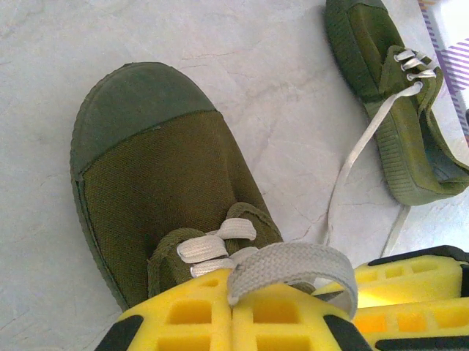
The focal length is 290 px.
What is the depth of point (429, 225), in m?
0.366
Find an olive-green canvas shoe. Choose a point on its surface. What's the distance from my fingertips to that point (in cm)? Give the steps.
Where the fingertips would meet: at (232, 285), depth ≈ 9.3 cm
Olive-green canvas shoe: at (160, 170), depth ≈ 14.3 cm
Forward = object depth - fingertip depth = 14.3 - 9.3 = 5.0 cm
Right of the fingertips ≈ -3.6 cm
Down from the fingertips ≈ -3.8 cm
Distance = √(forward² + right² + down²) = √(5.0² + (-3.6)² + (-3.8)²) = 7.2 cm
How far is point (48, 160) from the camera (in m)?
0.152
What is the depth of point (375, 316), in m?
0.098
